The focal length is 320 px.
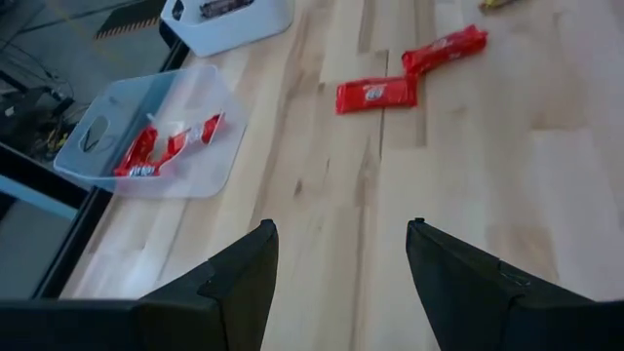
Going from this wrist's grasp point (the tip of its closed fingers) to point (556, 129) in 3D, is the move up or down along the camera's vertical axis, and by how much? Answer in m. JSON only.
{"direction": "up", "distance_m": 0.062}

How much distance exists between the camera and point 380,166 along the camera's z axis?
1.028 ft

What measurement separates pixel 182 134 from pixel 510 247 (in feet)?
1.29

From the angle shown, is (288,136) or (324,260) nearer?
(324,260)

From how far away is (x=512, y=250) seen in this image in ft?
0.78

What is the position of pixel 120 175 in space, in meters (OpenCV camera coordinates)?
(-0.249, -0.005, 0.402)

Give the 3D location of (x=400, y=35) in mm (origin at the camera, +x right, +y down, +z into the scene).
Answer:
(110, -184, 404)

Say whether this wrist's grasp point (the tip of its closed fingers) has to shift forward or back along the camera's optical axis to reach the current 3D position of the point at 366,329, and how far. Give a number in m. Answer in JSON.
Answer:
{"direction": "forward", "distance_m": 0.134}

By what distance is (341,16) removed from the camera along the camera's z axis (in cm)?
47.0

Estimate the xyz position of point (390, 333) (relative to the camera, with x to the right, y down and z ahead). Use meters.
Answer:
(0.057, 0.117, 0.236)

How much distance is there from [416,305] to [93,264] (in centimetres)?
36.8

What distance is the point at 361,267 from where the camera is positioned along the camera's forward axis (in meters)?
0.27

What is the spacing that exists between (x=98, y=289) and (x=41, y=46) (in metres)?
4.55

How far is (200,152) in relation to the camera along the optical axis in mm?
344

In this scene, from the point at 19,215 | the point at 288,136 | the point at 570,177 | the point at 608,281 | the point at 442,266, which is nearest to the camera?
the point at 442,266

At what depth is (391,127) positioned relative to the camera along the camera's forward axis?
1.096 feet

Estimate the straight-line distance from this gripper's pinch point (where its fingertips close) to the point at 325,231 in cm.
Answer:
19.0

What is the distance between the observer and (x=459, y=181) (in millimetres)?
279

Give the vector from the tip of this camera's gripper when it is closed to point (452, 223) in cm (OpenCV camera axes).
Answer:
(10.5, 1.9, 15.2)

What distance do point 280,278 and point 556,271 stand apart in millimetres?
215

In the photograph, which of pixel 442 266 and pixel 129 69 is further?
pixel 129 69

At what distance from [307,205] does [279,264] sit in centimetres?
6.4

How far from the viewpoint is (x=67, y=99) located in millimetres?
2660

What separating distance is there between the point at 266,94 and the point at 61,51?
405.8 cm

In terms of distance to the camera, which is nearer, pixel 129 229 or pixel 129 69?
pixel 129 229

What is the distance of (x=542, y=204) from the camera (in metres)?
0.25

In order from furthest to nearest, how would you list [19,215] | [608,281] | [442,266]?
1. [19,215]
2. [608,281]
3. [442,266]
